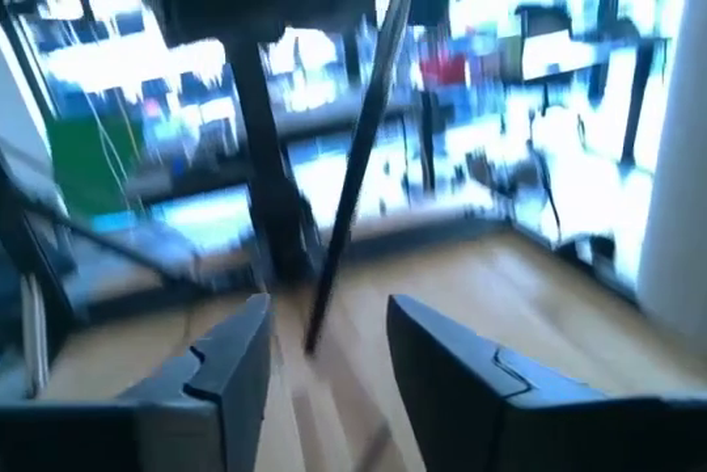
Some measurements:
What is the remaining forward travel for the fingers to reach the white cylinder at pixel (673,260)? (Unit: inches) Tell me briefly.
Approximately 4.3 in.
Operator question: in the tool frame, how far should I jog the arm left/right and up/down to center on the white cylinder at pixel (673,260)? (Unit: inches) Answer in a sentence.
Move the gripper 7.5 in to the right and 1.3 in down.
